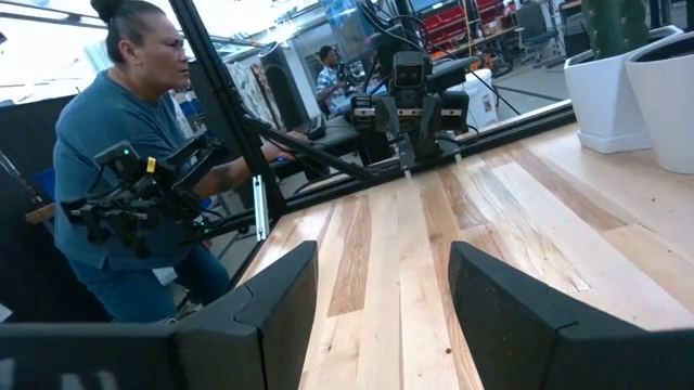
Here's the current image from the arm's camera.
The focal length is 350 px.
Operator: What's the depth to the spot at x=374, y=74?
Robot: It's 24.8in away.
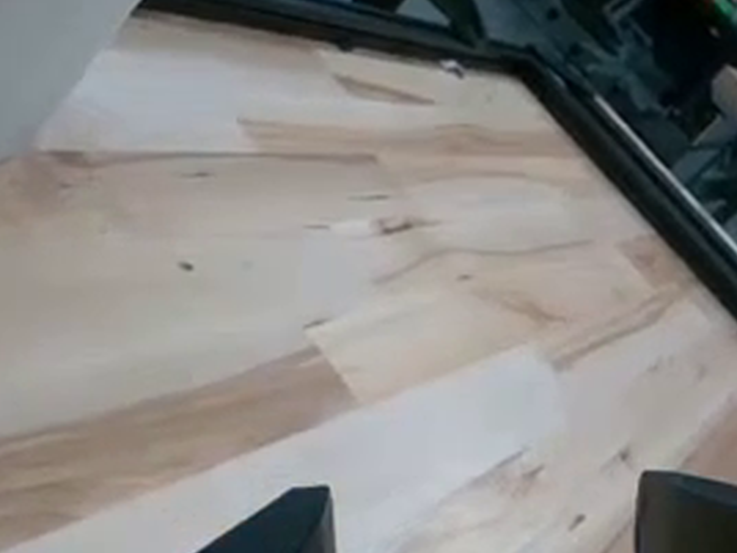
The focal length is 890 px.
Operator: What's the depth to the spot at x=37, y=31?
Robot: It's 9.6in away.
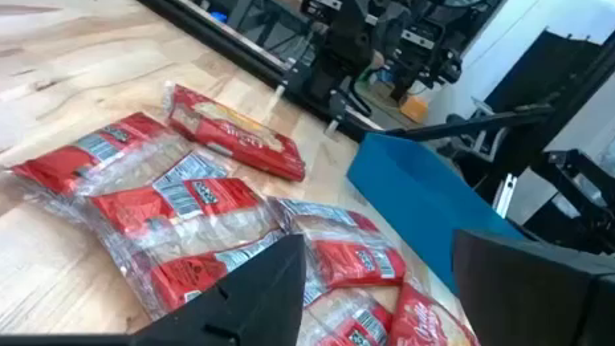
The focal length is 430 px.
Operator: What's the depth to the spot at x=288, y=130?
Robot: It's 21.8in away.
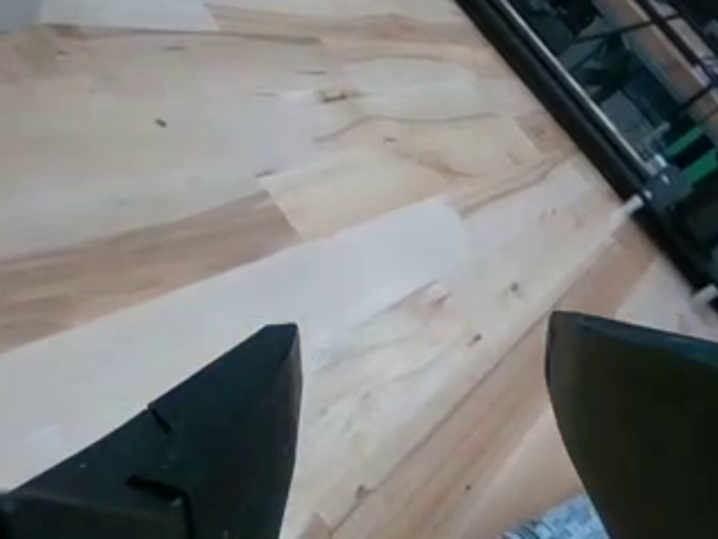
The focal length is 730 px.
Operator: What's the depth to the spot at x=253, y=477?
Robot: It's 3.1in away.
